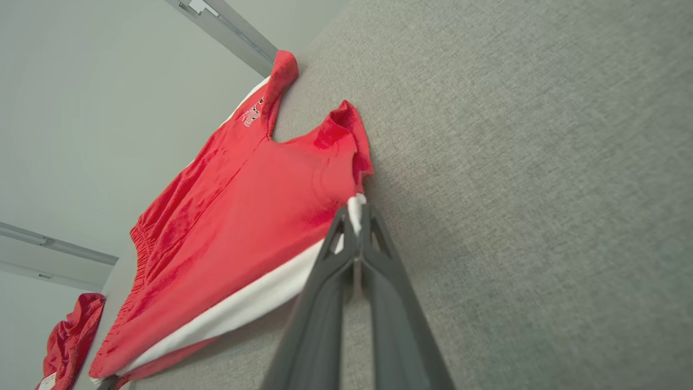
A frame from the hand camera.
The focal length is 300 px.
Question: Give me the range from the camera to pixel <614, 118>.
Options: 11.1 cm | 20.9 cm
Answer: 11.1 cm

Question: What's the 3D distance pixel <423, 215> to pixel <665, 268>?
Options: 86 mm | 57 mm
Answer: 86 mm

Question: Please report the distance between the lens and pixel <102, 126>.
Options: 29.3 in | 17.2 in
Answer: 29.3 in

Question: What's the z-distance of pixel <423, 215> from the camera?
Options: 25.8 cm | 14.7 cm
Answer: 14.7 cm

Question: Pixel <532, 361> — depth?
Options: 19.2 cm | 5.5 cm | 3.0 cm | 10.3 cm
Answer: 10.3 cm

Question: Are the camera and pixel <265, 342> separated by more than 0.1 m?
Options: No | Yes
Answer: Yes

